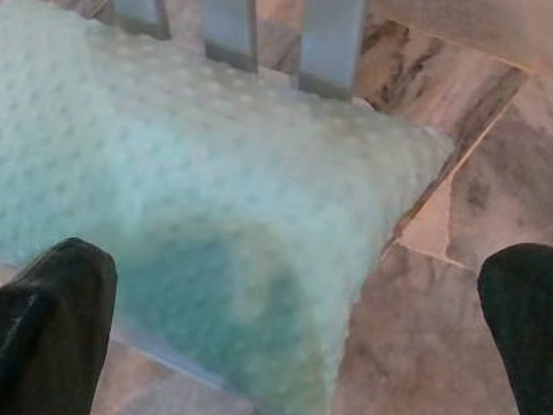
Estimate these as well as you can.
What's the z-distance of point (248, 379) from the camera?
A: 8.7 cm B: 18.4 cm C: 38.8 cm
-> C
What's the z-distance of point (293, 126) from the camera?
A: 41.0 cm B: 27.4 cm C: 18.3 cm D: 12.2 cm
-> A
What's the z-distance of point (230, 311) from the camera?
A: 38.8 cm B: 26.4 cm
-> A
